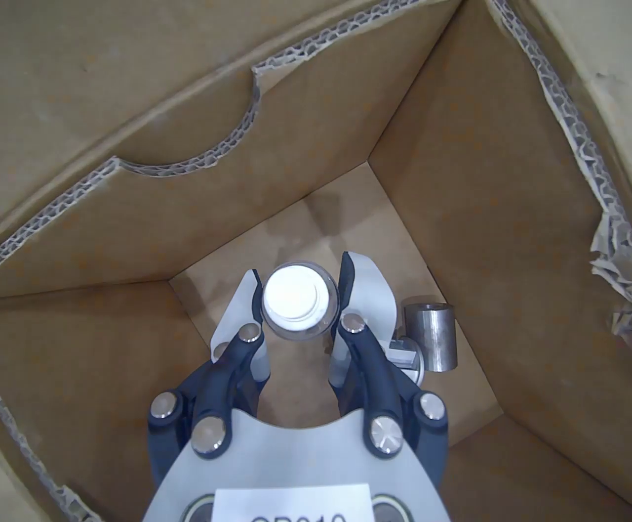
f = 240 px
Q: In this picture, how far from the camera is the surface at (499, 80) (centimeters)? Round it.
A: 8
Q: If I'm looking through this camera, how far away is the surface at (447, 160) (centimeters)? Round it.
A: 13
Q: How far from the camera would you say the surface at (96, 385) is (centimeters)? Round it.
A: 12
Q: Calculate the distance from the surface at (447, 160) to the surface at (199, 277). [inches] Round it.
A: 9
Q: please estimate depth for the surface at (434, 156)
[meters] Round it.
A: 0.14
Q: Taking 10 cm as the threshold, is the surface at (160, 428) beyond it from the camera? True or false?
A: False.
